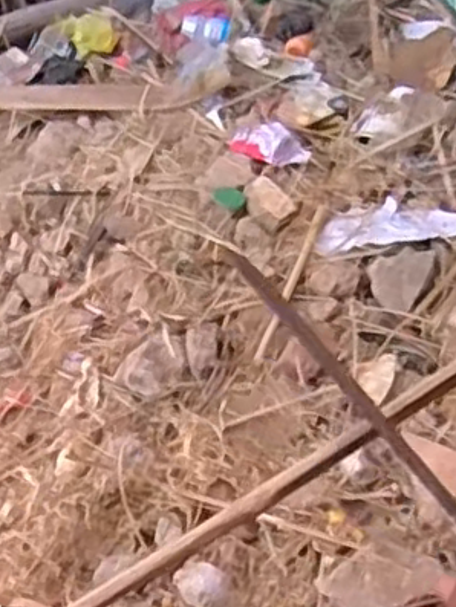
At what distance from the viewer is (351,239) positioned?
1.100 meters

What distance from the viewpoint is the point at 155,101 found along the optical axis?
51.53 inches

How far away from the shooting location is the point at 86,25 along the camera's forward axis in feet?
4.630

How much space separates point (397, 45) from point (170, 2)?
37.9 cm

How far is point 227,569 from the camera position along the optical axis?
833 millimetres

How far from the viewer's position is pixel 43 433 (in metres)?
0.958

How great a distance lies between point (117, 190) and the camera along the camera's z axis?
1.205 metres

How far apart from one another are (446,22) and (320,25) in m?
0.189

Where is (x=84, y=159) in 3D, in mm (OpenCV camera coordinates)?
(-205, -204, 1261)

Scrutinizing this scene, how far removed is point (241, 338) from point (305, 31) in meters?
0.626

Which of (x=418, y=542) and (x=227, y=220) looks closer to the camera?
(x=418, y=542)

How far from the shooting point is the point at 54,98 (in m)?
1.359

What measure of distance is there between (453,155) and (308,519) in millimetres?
583

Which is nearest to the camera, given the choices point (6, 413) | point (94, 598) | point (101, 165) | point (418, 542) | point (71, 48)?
point (94, 598)

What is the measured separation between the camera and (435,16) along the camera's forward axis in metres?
1.402

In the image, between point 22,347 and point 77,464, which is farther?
point 22,347

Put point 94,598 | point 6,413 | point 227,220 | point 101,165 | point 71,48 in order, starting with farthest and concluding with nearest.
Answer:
1. point 71,48
2. point 101,165
3. point 227,220
4. point 6,413
5. point 94,598

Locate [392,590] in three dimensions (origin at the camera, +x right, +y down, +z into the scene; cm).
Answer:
(14.9, 26.0, 77.5)

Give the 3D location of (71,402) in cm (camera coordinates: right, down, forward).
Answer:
(-17.8, 11.3, 97.7)

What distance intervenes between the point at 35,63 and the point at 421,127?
0.621 metres

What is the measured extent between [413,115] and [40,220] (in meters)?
0.524

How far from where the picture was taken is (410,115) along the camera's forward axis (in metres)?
1.227

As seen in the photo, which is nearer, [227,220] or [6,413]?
[6,413]
